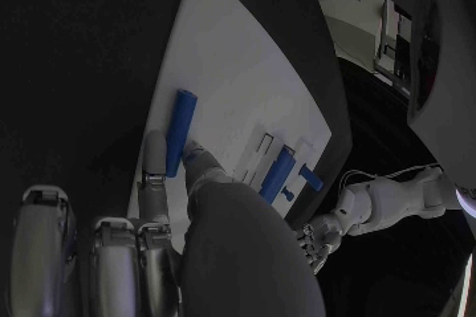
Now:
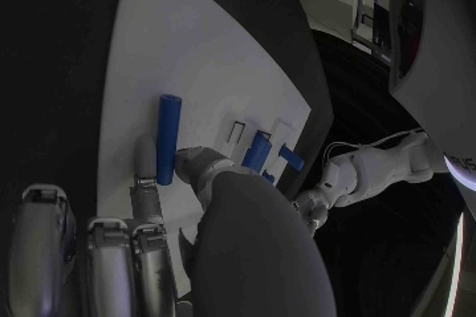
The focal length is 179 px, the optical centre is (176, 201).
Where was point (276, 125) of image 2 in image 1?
[299, 143]
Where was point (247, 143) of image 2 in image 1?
[273, 156]
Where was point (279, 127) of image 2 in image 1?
[302, 146]
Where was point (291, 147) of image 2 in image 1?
[311, 168]
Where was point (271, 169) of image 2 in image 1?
[291, 186]
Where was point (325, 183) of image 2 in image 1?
[340, 209]
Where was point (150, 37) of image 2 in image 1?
[200, 41]
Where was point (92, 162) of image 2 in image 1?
[133, 147]
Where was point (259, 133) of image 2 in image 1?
[285, 148]
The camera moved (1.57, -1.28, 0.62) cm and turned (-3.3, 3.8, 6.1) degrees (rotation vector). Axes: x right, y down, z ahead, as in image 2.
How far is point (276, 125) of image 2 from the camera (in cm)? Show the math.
Match in image 1: (299, 143)
Lens distortion: too large to triangulate
Depth by eye ≈ 22.9 cm
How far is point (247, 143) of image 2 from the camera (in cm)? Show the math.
Match in image 1: (273, 156)
Lens distortion: too large to triangulate
Depth by eye ≈ 18.5 cm
